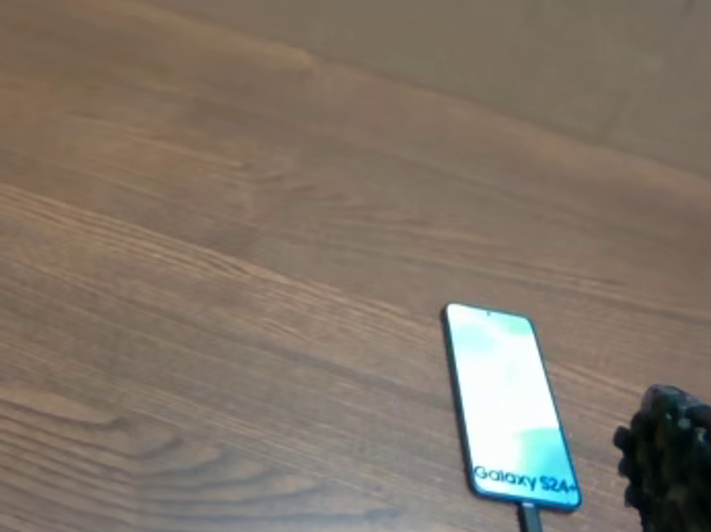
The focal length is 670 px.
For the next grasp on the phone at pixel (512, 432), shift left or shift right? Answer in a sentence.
The side of the gripper that the phone at pixel (512, 432) is on is the right.
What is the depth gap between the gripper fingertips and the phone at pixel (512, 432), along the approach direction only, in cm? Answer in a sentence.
The approach depth from the fingertips to the phone at pixel (512, 432) is about 27.0 centimetres.
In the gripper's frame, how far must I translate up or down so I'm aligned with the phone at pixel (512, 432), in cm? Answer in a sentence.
The gripper's vertical error to the phone at pixel (512, 432), expressed in its own frame, is 28.4 centimetres down.
